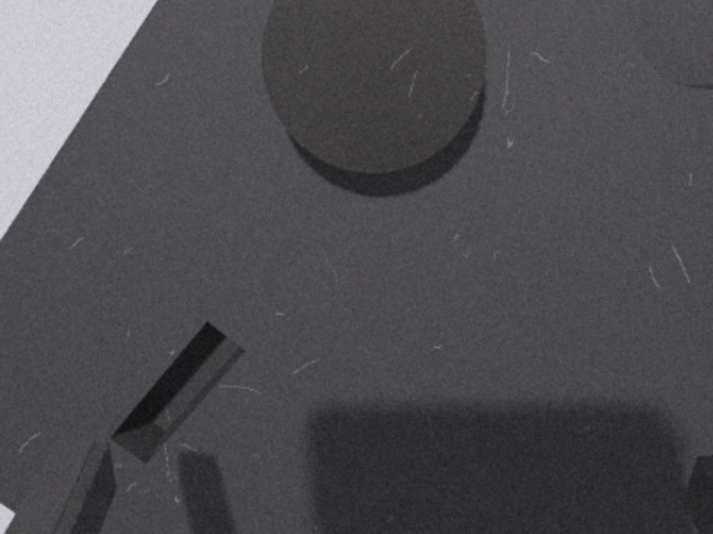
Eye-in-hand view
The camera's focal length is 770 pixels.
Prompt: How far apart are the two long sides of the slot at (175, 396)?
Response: 1.0 centimeters

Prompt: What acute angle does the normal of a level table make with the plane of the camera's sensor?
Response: 70°

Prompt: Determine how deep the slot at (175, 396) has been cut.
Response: 1.5 centimeters

